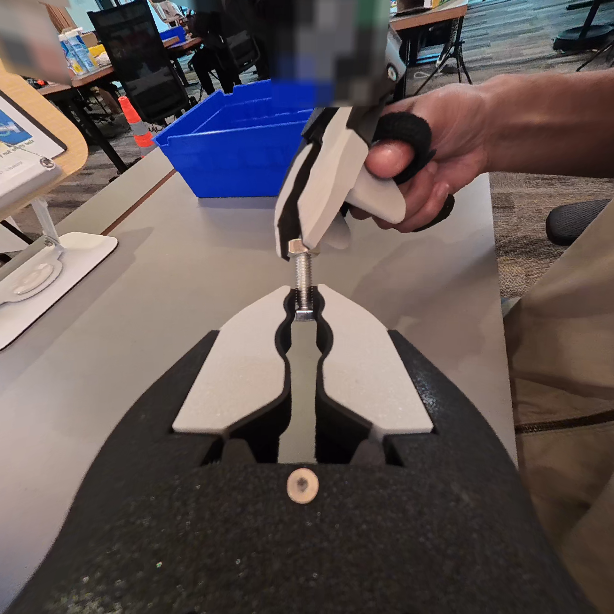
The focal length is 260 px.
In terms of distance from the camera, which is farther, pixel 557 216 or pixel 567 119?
pixel 557 216

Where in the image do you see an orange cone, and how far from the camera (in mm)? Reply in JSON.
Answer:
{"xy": [136, 126], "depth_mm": 1483}

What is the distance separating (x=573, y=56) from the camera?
2.241 m

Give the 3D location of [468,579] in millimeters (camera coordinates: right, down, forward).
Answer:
(24, 41, 39)

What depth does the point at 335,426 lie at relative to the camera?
7.1 centimetres

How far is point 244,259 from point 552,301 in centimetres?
32.4

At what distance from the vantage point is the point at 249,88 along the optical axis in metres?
0.473

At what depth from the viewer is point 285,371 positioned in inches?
3.09

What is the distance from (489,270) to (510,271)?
1090 mm

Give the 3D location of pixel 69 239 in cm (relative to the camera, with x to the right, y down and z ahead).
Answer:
(-42.6, -12.2, 46.2)

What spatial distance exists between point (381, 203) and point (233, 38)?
3.948m

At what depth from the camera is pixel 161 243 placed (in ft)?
1.306

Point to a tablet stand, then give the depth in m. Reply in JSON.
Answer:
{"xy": [50, 252], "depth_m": 0.437}

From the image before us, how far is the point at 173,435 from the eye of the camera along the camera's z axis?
2.43 inches

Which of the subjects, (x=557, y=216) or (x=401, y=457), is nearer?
(x=401, y=457)

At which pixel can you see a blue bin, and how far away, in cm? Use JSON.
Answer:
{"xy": [239, 156], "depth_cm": 36.1}

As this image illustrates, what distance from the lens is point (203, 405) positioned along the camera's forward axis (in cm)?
6.8

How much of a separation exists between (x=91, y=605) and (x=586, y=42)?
400.8 cm

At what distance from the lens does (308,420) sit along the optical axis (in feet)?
0.655

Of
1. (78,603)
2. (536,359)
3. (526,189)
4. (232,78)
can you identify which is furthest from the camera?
(232,78)
